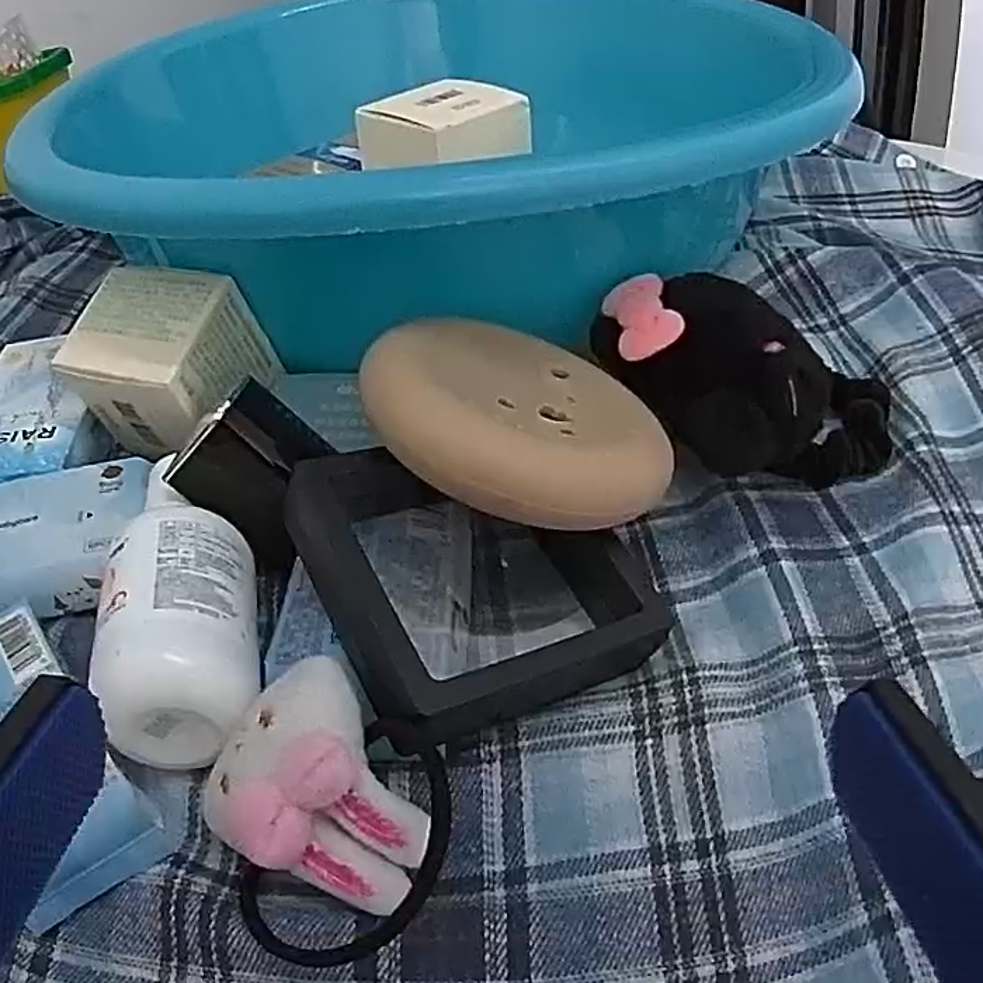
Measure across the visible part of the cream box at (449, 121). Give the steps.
Physical size ≈ 8.3 cm
Edge pixels: (354, 131), (530, 114)
Size in the image = √((530 - 354)² + (131 - 114)²) = 177 px
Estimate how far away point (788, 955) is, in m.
0.139
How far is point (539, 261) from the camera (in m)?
0.245
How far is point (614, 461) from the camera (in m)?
0.195
